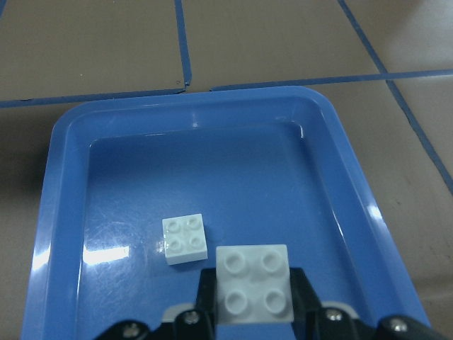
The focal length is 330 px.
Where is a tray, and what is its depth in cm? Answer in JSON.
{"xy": [258, 159], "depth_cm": 32.5}
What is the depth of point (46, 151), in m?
0.32
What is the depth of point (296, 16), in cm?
46.5
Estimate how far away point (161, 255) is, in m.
0.27
